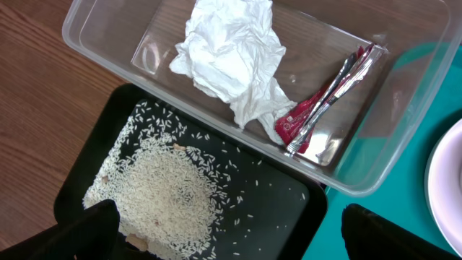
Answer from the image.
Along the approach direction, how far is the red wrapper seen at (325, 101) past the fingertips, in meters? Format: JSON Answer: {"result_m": 0.156}
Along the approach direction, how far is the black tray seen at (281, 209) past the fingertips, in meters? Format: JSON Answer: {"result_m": 0.138}
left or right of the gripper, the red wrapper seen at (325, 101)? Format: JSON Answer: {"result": "right"}
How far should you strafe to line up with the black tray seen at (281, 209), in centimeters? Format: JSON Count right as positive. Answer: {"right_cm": 5.9}
